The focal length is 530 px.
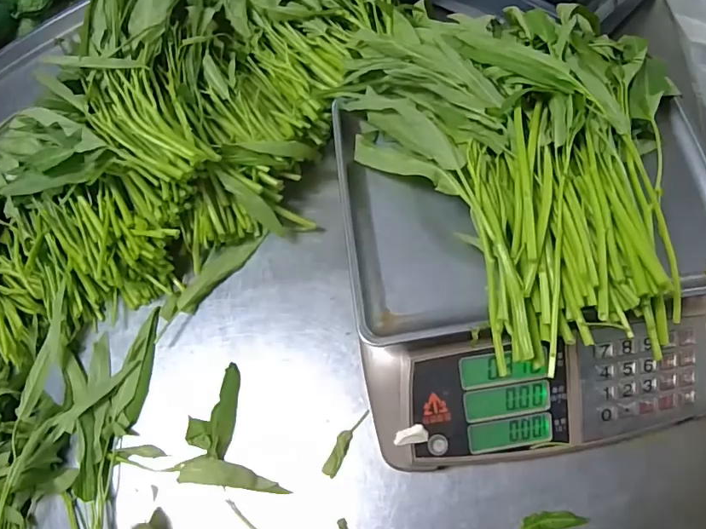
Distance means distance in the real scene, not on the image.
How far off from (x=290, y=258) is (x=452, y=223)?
0.660ft

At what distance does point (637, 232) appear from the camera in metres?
0.339

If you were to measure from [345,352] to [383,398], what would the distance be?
9.5 centimetres

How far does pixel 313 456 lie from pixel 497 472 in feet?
0.568

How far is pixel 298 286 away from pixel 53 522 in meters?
0.395

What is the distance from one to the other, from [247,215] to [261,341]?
0.453 ft

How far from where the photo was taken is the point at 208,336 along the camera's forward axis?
1.750 ft

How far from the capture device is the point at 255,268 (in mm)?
557

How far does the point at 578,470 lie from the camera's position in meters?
0.419

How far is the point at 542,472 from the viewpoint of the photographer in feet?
1.408

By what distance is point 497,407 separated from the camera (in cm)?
41.1

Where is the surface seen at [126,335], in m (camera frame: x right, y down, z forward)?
(-0.260, 0.069, 0.552)

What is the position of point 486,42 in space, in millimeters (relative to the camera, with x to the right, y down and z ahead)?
(105, -196, 412)

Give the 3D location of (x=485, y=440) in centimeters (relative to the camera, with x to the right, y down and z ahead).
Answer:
(11.1, 14.8, 41.5)

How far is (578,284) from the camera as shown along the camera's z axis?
34.0 cm

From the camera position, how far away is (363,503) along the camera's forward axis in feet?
1.446

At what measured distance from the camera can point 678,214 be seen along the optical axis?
1.313 feet
